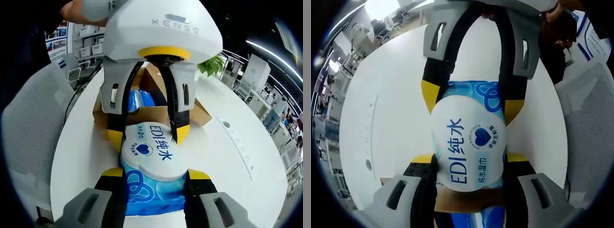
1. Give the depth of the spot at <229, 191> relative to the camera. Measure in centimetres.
Approximately 15.6 cm.
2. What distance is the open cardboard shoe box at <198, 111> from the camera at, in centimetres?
Approximately 22.6 cm.
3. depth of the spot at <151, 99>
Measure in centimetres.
Approximately 26.6 cm.
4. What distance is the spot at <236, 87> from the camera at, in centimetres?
Approximately 237.2 cm.
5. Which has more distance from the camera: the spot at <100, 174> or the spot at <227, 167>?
The spot at <227, 167>.
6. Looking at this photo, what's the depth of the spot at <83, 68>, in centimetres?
Approximately 160.1 cm.
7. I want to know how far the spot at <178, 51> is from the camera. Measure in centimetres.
Approximately 3.9 cm.
